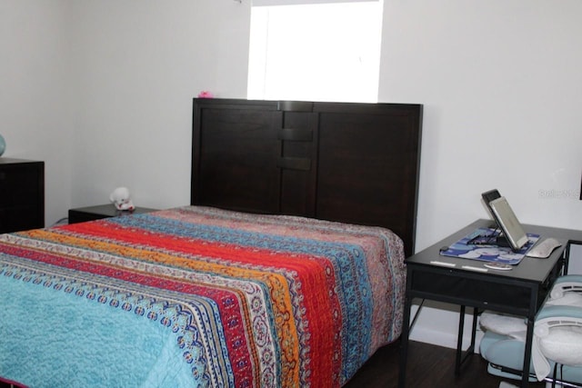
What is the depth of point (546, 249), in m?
2.713
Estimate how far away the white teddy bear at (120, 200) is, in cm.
437.1
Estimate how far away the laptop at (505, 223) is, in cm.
277.5
